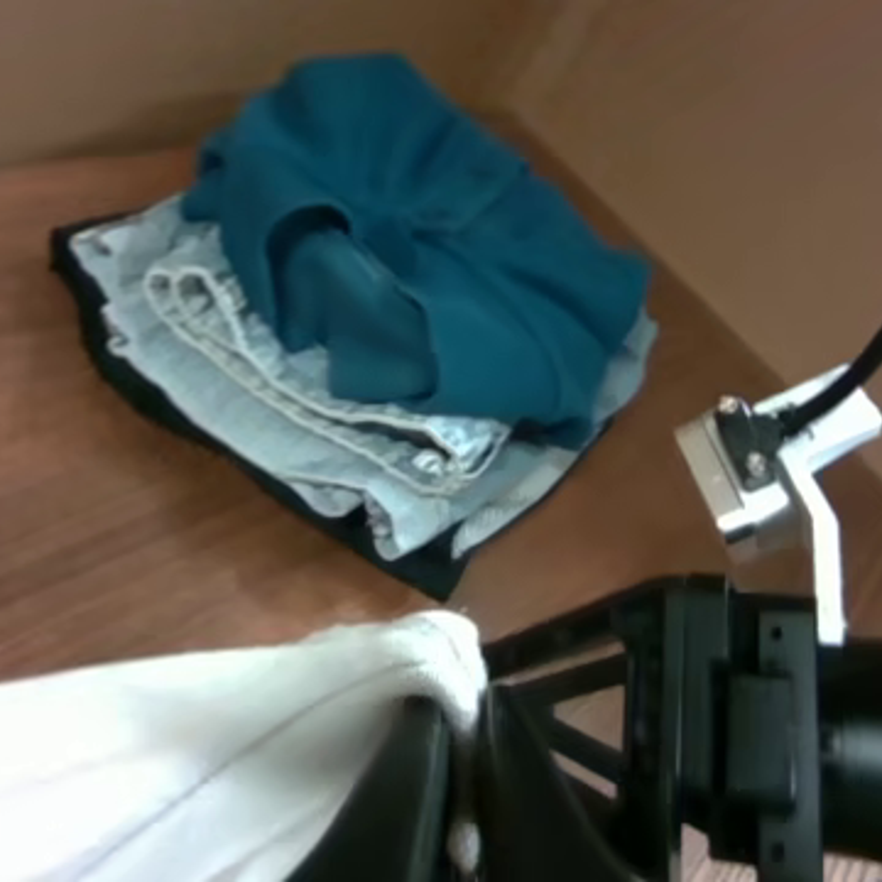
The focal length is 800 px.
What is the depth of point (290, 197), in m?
0.332
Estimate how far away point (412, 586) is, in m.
0.369
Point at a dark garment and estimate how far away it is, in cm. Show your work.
Position in the image: (417, 258)
Edges: (238, 116), (591, 413)
Size in pixels = sqrt((591 - 238)^2 + (413 - 116)^2) = 461 px
True size ≈ 22.3 cm
Distance from the camera = focal length * true size / size in pixels = 800 * 22.3 / 461 = 38.7 cm
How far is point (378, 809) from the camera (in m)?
0.065
